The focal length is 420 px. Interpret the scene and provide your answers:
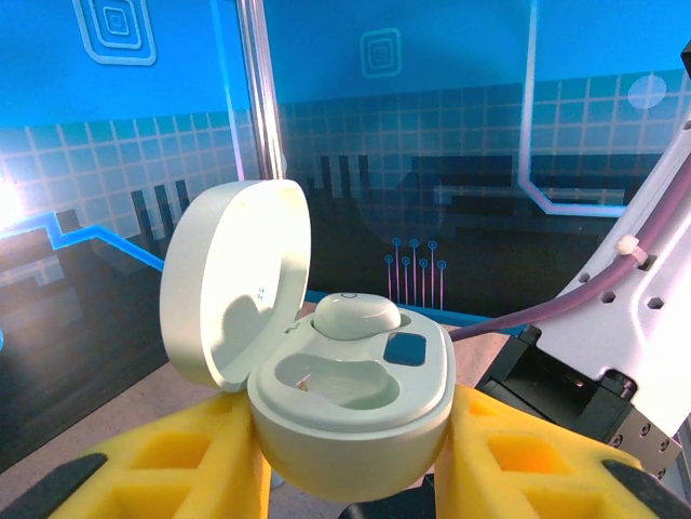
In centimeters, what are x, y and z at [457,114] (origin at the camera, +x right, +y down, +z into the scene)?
(18.8, -24.3, 70.4)

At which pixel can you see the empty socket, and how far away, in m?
(329, 381), 0.082 m

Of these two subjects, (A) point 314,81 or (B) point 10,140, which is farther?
(A) point 314,81

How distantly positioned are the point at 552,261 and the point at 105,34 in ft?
2.54

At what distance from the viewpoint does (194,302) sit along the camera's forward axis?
0.06 metres

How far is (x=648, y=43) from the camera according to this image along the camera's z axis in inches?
22.10

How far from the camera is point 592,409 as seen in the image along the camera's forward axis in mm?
173

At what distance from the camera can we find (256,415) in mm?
72

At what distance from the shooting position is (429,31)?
68.2cm

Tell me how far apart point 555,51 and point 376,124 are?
1.007 feet

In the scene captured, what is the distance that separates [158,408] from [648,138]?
2.655 feet

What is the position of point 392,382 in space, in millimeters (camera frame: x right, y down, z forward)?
(9, 23, 78)

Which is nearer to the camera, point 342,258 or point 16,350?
point 16,350

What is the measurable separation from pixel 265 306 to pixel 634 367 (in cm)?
15.5

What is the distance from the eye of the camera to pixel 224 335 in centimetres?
8.7

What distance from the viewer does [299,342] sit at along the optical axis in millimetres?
92

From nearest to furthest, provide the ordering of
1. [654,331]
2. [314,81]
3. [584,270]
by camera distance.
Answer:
[654,331], [584,270], [314,81]

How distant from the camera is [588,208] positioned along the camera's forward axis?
0.66 m
